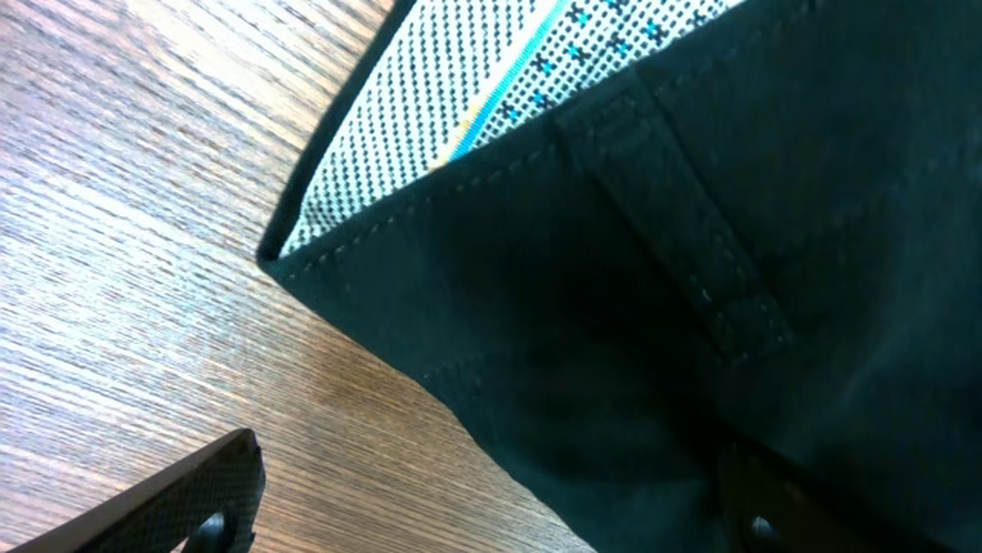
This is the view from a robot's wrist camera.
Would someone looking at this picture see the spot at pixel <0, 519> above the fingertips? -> No.
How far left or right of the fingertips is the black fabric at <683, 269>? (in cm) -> 3.1cm right.
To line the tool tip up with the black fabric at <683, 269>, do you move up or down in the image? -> Up.
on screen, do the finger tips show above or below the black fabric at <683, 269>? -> Below.
